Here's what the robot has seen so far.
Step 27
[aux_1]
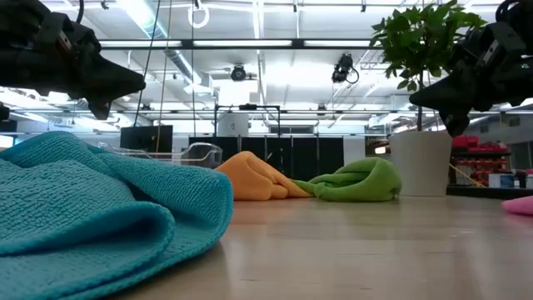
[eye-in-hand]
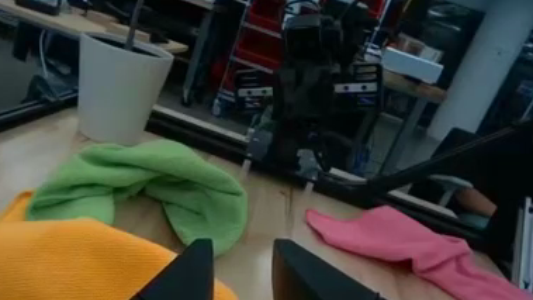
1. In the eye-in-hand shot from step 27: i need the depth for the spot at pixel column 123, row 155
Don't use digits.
Forty-seven centimetres
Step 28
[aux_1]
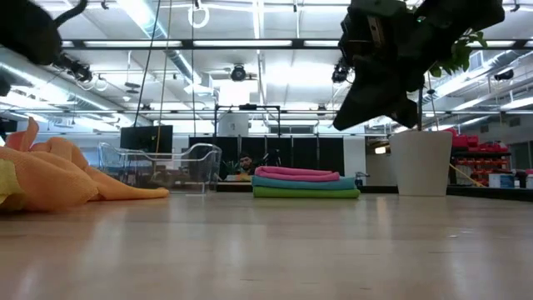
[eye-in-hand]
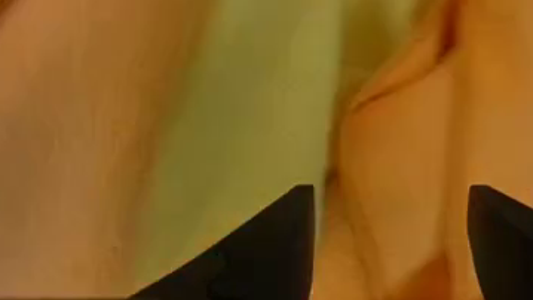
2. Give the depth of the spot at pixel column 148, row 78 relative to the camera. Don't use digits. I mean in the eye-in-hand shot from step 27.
Sixty-two centimetres
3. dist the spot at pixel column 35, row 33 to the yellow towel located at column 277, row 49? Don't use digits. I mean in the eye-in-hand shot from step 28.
Six centimetres
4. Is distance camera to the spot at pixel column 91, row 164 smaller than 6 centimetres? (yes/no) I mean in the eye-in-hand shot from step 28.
No
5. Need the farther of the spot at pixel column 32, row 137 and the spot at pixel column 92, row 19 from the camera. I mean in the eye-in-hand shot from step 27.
The spot at pixel column 92, row 19
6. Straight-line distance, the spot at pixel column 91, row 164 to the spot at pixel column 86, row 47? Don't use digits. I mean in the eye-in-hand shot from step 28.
Three centimetres
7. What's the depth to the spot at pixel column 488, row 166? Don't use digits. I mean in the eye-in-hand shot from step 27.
Seventy-one centimetres
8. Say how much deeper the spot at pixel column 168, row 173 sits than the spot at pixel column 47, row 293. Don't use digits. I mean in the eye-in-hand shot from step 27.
Twenty-three centimetres
